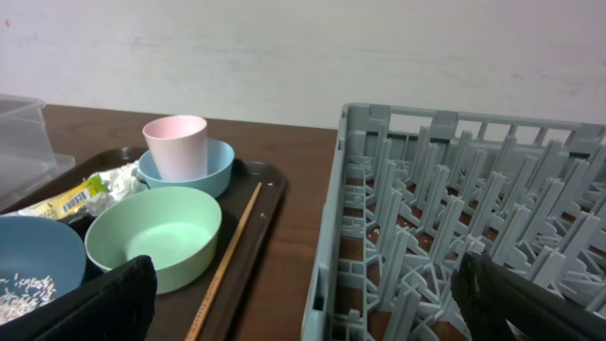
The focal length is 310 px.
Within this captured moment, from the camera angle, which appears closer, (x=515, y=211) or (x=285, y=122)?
(x=515, y=211)

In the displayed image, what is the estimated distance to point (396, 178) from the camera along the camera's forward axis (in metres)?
0.435

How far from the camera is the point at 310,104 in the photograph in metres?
0.596

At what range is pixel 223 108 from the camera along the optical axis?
63.3cm

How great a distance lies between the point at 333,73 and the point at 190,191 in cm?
35.0

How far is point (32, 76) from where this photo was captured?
67.3 cm

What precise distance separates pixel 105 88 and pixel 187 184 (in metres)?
0.465

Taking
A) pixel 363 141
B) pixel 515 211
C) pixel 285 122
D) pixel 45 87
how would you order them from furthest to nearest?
pixel 45 87 > pixel 285 122 > pixel 363 141 > pixel 515 211

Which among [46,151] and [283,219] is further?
[46,151]

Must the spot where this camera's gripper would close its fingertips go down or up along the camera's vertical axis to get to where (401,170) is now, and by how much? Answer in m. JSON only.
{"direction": "up", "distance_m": 0.032}

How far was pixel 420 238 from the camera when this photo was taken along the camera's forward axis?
1.131ft

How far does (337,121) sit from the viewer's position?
602 millimetres

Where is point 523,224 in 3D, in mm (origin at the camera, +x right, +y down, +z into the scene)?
(194, 48, 265)

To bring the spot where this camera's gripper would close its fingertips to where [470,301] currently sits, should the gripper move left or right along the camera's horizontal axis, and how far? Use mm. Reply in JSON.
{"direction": "right", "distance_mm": 49}

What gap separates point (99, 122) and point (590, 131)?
81.1 cm

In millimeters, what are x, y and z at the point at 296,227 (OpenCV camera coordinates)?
(-4, 68, 360)

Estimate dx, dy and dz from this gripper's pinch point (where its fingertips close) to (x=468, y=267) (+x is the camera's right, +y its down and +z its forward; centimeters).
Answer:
(4.9, -0.6, -0.5)

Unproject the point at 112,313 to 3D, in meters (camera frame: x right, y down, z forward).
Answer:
(-0.046, 0.035, 0.075)

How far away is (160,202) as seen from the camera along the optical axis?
334 millimetres

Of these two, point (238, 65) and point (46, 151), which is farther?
point (238, 65)

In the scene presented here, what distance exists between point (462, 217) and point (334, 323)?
0.764 feet

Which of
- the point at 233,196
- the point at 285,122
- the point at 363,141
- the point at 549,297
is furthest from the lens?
the point at 285,122

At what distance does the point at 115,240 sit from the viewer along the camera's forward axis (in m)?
0.302

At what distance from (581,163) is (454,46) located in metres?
0.252

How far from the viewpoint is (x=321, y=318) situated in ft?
0.506

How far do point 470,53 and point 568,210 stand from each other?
0.914 ft

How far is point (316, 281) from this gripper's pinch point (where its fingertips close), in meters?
0.080
